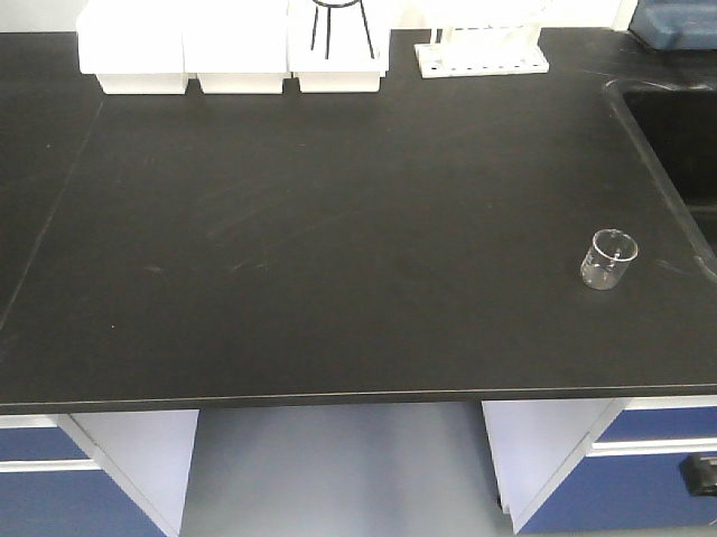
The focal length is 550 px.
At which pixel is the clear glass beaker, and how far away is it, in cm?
(603, 266), 66.1 cm
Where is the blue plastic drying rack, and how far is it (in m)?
(670, 25), 0.963 m
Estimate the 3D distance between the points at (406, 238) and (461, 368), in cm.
19.1
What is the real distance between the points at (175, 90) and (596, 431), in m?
0.819
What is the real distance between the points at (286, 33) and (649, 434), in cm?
77.9
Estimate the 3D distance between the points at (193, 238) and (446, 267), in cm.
32.0
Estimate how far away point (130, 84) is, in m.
0.891
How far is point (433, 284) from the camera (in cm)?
65.2
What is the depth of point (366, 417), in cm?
135.8
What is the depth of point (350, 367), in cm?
58.4
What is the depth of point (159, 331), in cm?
61.4
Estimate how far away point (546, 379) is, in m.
0.578
